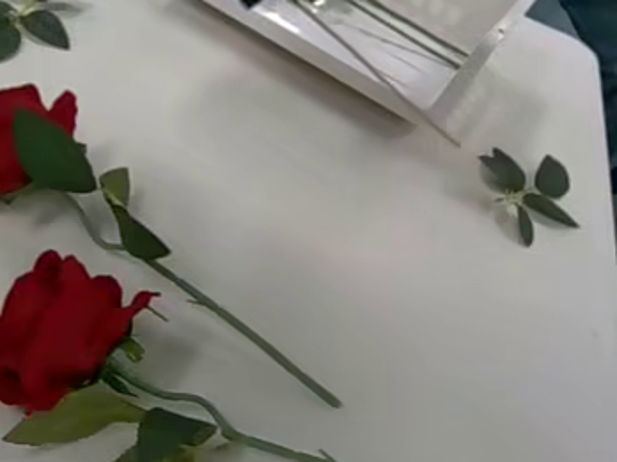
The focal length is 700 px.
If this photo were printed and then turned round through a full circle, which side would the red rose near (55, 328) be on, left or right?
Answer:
left
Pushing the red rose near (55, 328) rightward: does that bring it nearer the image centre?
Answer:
yes
